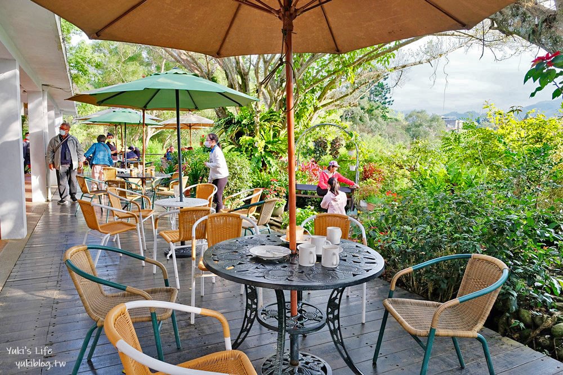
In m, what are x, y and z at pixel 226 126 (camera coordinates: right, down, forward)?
(-1.50, -1.67, 10.64)

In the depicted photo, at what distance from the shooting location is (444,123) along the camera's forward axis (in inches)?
1011

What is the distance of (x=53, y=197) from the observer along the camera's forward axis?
10.2m

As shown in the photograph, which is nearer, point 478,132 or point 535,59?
point 535,59

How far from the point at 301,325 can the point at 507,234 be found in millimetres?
1949

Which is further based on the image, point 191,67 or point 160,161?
point 160,161

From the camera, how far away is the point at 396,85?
15.1 meters

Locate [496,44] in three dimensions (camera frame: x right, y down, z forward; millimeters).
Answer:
(5429, -3605, 9836)

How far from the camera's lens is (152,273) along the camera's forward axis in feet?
14.6

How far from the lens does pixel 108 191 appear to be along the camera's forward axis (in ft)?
17.1

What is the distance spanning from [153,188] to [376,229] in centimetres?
509

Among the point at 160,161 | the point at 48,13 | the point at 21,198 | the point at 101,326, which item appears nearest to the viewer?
the point at 101,326

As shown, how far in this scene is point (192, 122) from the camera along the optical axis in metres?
12.6

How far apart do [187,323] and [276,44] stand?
8.19 ft

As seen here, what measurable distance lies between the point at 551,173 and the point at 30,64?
8.73 metres

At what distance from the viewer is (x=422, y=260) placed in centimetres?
397

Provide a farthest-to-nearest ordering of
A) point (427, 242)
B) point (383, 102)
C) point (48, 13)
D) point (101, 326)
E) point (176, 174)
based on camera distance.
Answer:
point (383, 102) → point (176, 174) → point (48, 13) → point (427, 242) → point (101, 326)

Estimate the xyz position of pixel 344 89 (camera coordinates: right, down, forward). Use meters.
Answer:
(2.21, -3.43, 13.59)

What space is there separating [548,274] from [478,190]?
0.91 metres

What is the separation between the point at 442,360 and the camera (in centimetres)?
271

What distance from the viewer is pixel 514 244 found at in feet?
10.9

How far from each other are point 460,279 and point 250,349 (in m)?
2.03

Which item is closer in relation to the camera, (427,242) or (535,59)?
(535,59)
